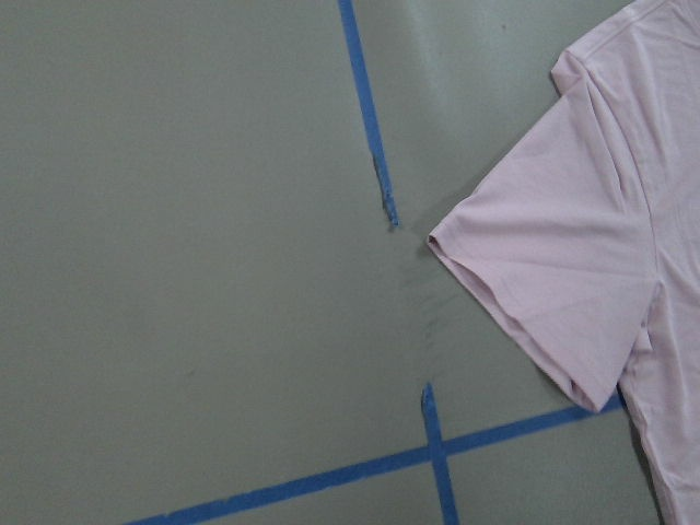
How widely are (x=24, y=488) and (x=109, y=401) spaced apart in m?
0.064

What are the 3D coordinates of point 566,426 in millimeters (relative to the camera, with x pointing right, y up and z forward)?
(147, -110, 347)

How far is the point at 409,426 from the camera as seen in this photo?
1.083 feet

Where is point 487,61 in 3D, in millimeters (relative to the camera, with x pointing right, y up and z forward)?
(103, 153, 383)

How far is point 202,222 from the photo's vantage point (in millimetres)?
328

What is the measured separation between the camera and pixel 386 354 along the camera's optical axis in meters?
0.335

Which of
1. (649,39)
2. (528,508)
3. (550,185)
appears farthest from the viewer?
(649,39)

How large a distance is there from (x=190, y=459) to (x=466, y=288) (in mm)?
208

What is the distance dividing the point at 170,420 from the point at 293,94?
0.747 ft

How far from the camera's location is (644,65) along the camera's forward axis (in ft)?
1.336

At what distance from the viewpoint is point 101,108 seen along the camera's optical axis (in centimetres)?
32.9

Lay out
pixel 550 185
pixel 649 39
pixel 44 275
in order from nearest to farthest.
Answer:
pixel 44 275
pixel 550 185
pixel 649 39

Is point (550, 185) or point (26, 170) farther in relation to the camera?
point (550, 185)

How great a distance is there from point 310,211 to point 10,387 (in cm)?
20.7

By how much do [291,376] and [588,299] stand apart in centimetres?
21.8

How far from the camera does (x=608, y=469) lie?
1.138 feet

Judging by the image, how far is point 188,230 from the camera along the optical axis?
0.326 meters

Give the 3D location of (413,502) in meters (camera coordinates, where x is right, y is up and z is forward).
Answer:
(0.040, -0.150, 0.323)

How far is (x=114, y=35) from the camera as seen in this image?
338 millimetres

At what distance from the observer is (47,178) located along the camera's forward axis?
317 millimetres

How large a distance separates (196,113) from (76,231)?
108mm

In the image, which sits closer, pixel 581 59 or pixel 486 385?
pixel 486 385
